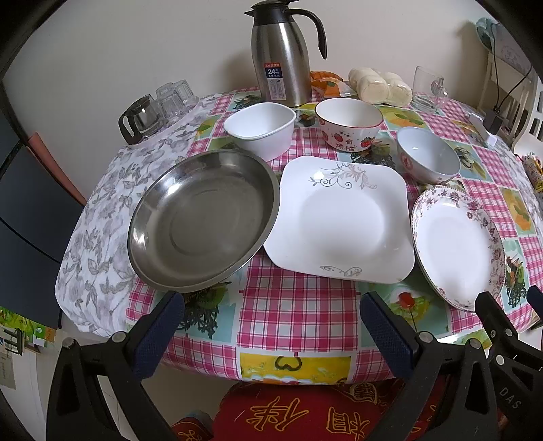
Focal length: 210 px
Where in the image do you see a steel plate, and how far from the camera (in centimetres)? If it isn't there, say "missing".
column 203, row 221, 28.9 cm
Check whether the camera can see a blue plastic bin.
no
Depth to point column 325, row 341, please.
Depth: 18.1 cm.
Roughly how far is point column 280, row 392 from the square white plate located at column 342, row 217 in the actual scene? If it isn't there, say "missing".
The distance is about 23.2 cm.
